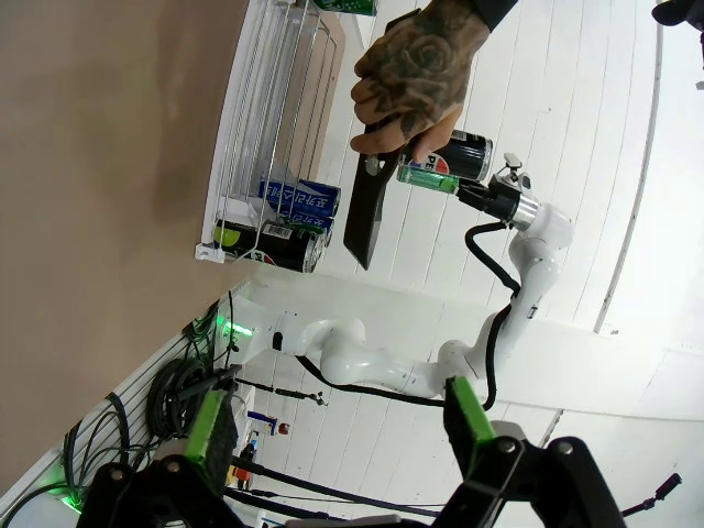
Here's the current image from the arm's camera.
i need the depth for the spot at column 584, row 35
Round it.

1.7 meters

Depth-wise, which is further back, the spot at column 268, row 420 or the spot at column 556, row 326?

the spot at column 556, row 326

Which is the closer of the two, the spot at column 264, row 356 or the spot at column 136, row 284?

the spot at column 136, row 284

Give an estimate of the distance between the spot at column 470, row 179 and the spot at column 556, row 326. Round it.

1.7 meters

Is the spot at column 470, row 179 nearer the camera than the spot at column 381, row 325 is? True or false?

true

